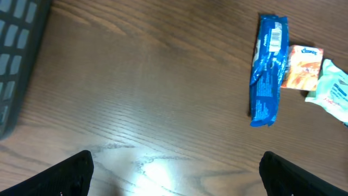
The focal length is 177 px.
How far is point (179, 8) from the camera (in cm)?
29.7
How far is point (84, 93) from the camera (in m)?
0.297
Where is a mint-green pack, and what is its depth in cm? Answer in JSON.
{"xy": [334, 92], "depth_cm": 30.6}
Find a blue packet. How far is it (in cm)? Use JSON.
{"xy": [266, 73], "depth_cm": 30.1}
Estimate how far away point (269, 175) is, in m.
0.088
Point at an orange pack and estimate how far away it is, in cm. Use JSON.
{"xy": [301, 67], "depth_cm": 29.8}
